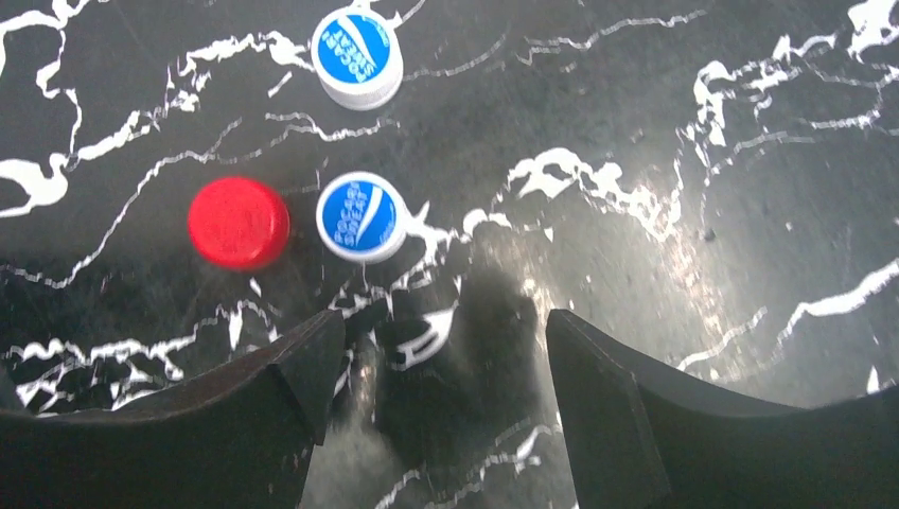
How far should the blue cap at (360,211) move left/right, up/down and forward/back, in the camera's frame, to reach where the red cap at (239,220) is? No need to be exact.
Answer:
41 millimeters to the left, 3 millimeters down and 1 millimeter forward
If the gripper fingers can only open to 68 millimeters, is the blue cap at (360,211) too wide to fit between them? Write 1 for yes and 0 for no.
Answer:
0
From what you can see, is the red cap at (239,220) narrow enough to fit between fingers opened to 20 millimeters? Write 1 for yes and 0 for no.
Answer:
0
